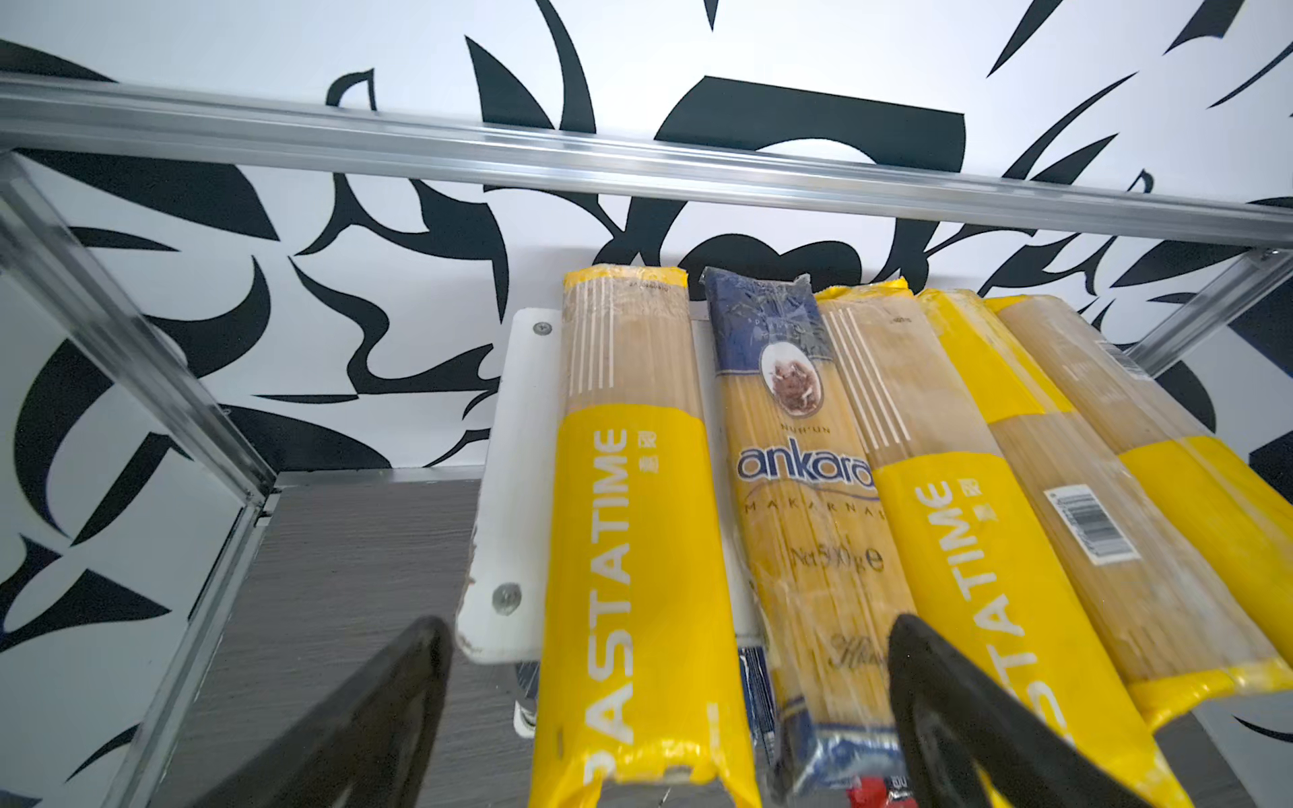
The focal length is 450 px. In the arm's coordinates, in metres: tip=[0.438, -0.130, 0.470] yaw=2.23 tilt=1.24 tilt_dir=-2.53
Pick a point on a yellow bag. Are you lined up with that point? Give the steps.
Yellow bag: at (640, 691)
Going straight down, the gripper lands at: (626, 722)
Offset right in the image ≈ 0.004 m
Offset up in the image ≈ 0.008 m
Image right, in the arm's axes = (cos(yaw), sin(yaw)) = (cos(2.23), sin(2.23)) = (-0.612, 0.790)
Image up, in the arm's axes = (-sin(yaw), cos(yaw)) = (-0.790, -0.612)
Move = offset right × image right + offset up × image up = 0.004 × (-0.612, 0.790) + 0.008 × (-0.790, -0.612) = (-0.009, -0.002) m
New position = tip + move = (0.438, -0.130) + (-0.009, -0.002) = (0.429, -0.132) m
Length of the move = √((-0.009)² + (-0.002)²) = 0.009 m
Lined up (within 0.02 m)? 0.009 < 0.02, so yes
